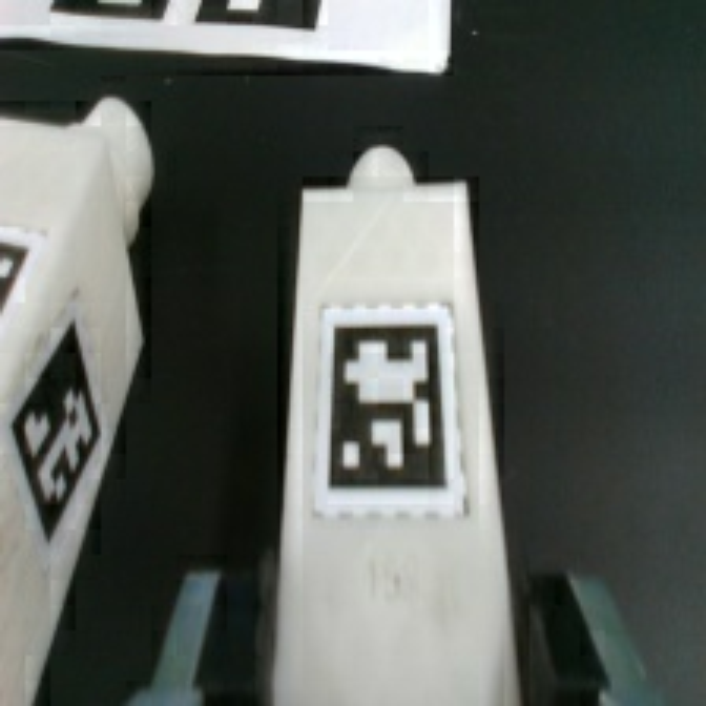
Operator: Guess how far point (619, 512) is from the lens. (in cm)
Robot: 11.6
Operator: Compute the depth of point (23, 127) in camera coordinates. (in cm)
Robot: 12.3
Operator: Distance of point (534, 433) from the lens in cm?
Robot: 12.5
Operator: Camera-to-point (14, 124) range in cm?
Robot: 12.3
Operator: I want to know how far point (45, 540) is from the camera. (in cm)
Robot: 10.8
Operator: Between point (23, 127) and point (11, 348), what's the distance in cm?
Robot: 4.1
